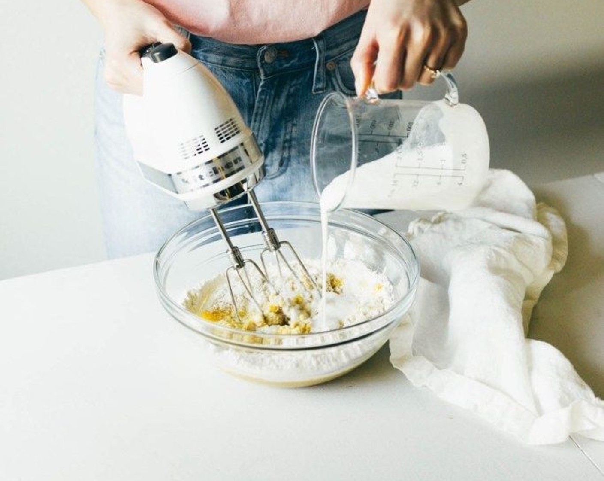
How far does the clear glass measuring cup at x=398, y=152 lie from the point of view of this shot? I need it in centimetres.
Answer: 99.2 centimetres
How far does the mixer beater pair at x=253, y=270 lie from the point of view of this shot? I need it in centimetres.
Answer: 111.3 centimetres
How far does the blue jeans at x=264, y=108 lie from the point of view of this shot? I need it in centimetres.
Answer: 125.5 centimetres
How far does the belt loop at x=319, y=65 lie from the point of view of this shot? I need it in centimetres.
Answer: 124.2 centimetres
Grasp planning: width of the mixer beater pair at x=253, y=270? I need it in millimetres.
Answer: 76 millimetres
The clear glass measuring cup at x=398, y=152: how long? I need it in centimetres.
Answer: 16.2 centimetres
